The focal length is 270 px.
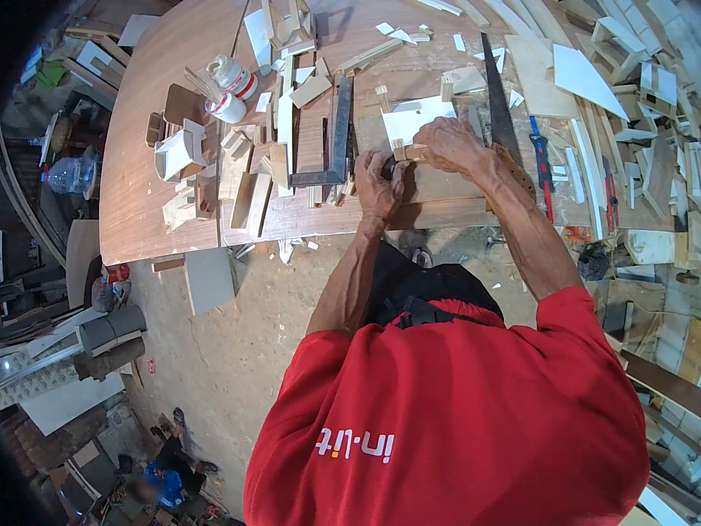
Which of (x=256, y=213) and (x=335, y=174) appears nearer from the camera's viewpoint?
(x=335, y=174)

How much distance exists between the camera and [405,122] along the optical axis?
447mm

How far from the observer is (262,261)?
1.438 m

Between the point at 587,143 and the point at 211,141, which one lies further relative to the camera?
the point at 211,141

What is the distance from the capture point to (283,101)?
0.507 meters

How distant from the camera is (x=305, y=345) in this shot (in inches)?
13.36

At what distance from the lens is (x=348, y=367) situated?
0.852 feet

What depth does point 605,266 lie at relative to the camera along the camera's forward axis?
96.1 centimetres

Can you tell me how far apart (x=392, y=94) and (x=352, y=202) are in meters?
0.244

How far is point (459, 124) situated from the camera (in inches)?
13.08

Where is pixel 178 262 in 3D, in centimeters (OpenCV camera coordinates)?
(-89.0, -1.2, 117.9)

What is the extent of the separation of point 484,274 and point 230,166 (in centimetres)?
115.0

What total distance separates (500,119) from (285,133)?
0.443m

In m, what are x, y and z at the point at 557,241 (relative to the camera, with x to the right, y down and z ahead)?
(0.244, -0.029, 0.252)

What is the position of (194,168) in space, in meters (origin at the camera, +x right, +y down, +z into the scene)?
(-0.426, -0.252, 0.607)

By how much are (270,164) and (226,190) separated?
13.2cm

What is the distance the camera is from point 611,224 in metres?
0.387

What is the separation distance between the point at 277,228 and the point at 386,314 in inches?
11.90

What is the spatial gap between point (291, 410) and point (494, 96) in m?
0.614

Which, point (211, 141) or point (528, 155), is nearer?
point (528, 155)

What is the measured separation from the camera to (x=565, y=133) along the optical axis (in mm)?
392
